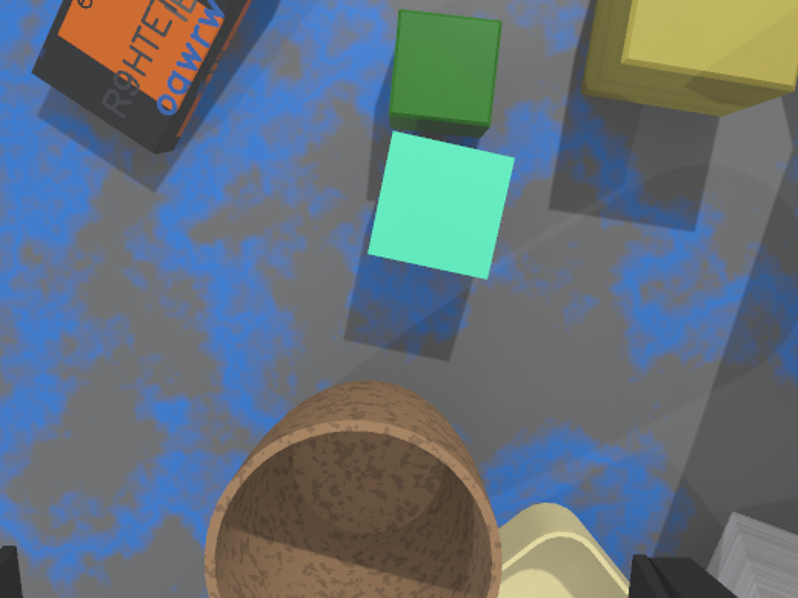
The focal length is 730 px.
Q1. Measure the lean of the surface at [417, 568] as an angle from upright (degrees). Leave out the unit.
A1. 7

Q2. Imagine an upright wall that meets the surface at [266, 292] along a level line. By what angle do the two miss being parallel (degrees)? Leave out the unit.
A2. 90

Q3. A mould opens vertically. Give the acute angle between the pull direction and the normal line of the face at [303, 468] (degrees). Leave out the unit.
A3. 0

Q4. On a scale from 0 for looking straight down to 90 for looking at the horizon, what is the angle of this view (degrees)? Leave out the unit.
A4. 6

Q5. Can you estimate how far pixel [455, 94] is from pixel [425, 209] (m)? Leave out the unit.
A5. 0.033

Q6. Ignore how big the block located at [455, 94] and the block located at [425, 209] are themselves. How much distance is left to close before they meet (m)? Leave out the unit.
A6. 0.005

